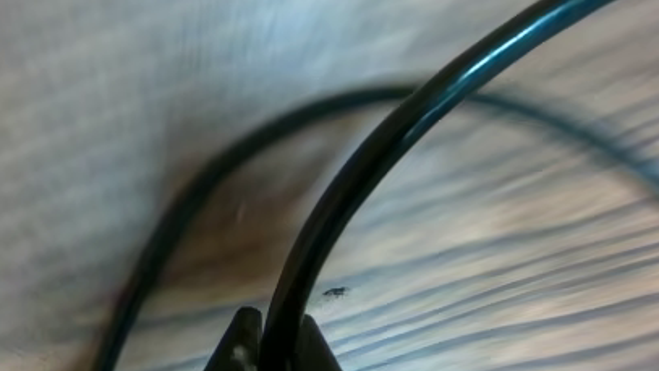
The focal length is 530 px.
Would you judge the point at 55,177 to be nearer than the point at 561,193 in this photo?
Yes

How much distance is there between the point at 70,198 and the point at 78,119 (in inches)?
0.77

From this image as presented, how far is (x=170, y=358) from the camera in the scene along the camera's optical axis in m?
0.130

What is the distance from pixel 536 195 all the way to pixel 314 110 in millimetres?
63

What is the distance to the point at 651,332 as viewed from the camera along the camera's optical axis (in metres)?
0.151

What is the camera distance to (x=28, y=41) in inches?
4.71

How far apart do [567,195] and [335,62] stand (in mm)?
71

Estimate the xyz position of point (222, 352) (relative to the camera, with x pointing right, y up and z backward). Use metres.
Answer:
(-0.016, -0.024, -0.076)

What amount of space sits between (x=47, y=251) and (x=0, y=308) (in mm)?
18

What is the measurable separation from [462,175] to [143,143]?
0.267ft

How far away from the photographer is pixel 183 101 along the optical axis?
12.7 centimetres

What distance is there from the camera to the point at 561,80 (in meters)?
0.142

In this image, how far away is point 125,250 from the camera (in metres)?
0.127

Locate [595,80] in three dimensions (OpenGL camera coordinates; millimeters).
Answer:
(70, 28, -144)

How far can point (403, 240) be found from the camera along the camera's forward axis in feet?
0.453

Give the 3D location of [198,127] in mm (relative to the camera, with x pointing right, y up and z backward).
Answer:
(-33, 14, -128)

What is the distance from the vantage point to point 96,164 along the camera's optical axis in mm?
124

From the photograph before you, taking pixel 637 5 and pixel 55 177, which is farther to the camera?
pixel 637 5

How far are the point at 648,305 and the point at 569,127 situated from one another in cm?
5.3

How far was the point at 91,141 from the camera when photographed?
124 millimetres
